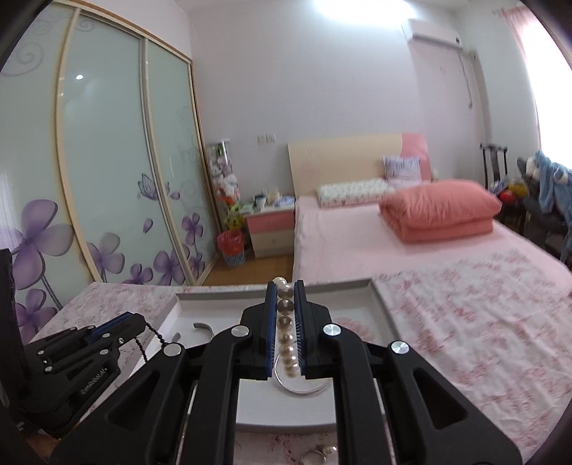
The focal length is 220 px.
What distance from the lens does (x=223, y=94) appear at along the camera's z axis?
6.243ft

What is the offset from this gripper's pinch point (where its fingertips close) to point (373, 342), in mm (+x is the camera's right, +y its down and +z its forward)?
(104, 95, 96)

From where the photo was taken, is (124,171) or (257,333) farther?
(124,171)

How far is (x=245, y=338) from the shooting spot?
0.073 metres

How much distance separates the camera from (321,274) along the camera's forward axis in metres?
0.941

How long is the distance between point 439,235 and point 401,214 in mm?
239

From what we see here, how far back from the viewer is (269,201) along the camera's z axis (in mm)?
2102

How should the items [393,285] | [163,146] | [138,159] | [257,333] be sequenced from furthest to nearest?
[163,146]
[138,159]
[393,285]
[257,333]

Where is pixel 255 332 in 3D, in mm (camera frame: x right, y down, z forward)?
(-12, 40, 81)

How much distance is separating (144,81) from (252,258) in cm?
187.4

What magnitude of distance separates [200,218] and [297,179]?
1.001m

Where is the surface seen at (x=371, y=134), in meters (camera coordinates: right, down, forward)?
(0.854, -0.980, 1.938)

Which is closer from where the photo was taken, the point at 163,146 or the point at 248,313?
the point at 248,313

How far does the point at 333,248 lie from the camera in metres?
1.136

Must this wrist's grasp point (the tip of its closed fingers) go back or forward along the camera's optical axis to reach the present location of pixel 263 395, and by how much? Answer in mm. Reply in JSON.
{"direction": "forward", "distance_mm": 56}

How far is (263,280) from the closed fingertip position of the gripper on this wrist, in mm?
1668

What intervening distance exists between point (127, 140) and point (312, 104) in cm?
167.1

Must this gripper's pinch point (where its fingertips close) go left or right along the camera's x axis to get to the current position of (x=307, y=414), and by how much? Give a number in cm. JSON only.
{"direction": "right", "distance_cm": 2.0}

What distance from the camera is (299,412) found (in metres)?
0.162

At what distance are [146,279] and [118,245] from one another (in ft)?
0.998

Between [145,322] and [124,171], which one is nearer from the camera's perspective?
[145,322]

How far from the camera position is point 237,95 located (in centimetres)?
190.4

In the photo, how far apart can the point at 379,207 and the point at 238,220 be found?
130.2 centimetres

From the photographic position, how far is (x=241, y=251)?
203.2 cm

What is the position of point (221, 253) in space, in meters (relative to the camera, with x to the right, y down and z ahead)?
(-0.684, 0.226, 2.262)

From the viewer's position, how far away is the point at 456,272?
0.305m

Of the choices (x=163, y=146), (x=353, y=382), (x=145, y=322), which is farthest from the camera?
(x=163, y=146)
